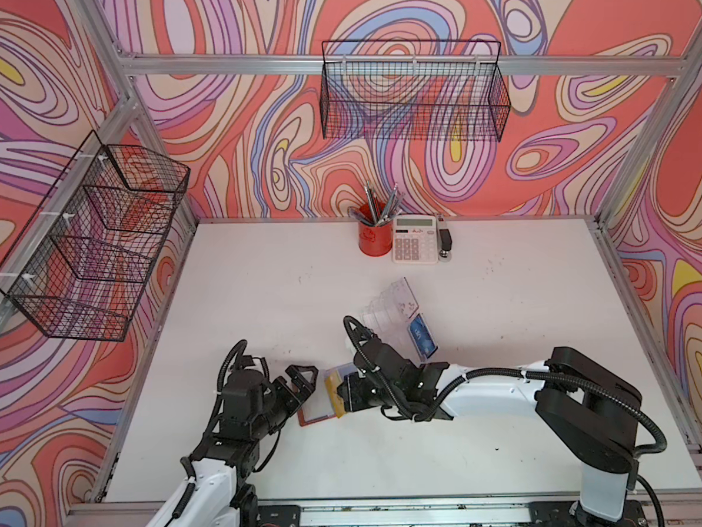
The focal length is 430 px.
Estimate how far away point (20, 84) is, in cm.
68.3
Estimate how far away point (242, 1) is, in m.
0.858
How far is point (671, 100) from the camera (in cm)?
98.8
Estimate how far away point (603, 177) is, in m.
1.189
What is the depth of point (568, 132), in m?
1.074
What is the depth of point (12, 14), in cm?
67.2
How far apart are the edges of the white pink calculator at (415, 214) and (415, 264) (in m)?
0.166
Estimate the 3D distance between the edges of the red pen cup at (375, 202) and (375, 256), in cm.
14.4
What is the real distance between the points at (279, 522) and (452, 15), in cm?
101.8
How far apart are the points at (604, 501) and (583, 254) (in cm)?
71.3
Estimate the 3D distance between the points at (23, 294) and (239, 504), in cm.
44.3
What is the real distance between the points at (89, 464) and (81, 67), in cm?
76.1
